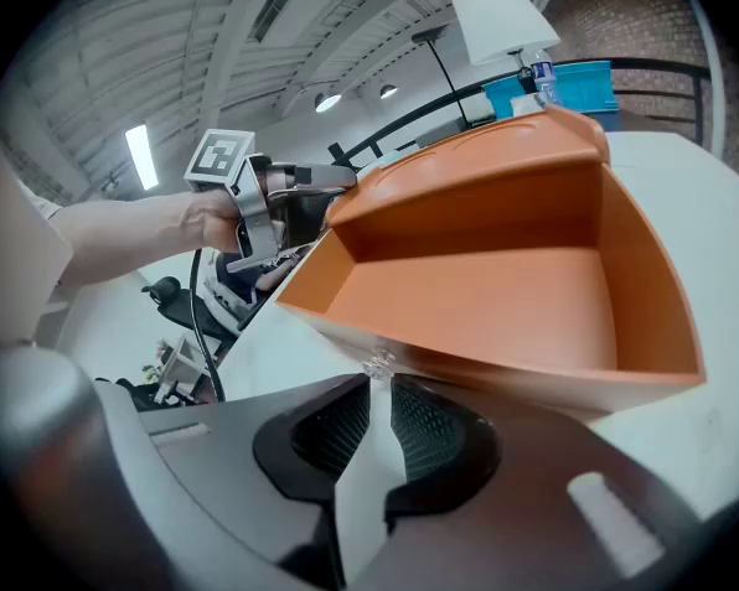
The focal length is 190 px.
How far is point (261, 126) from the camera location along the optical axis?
2793 mm

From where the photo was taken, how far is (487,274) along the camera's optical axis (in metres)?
0.119

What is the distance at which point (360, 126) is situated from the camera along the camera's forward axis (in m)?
3.605

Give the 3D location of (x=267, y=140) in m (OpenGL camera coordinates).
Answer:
(-2.198, 3.210, -2.951)

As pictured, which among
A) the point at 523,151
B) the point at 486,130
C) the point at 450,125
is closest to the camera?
the point at 523,151

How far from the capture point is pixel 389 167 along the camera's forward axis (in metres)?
0.227

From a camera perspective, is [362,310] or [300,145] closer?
[362,310]

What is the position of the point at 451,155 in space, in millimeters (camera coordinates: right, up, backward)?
(74, 128, -136)

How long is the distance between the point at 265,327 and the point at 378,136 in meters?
1.983

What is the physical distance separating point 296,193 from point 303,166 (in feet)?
0.103

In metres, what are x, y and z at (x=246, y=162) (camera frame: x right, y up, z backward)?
(-0.125, 0.130, -0.143)

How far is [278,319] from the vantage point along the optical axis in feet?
0.937

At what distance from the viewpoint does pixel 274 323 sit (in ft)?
0.924

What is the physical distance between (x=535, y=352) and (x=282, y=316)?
0.306 m

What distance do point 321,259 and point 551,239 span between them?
21.8cm

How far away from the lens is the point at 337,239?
22.1 centimetres

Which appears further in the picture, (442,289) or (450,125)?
(450,125)

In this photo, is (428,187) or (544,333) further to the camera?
(428,187)

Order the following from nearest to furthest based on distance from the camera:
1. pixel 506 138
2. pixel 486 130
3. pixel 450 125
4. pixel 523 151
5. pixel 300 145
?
1. pixel 523 151
2. pixel 506 138
3. pixel 486 130
4. pixel 450 125
5. pixel 300 145

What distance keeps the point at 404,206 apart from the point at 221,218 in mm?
193

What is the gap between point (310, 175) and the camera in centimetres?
18.1

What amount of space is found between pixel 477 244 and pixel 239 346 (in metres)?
0.400

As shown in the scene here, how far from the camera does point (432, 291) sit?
144 millimetres
